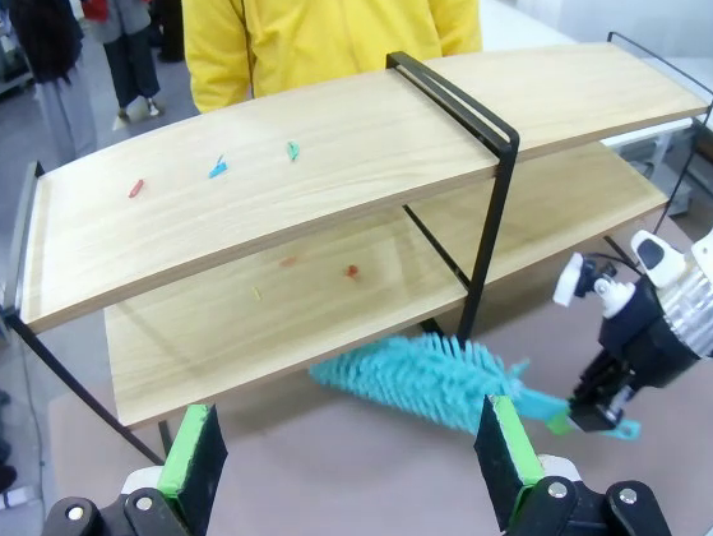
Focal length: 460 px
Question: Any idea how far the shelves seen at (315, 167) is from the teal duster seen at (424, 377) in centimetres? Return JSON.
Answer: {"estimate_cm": 25.1}

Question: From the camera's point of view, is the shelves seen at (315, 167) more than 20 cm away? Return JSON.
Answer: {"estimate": true}

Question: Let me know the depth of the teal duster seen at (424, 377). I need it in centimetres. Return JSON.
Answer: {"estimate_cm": 48.2}

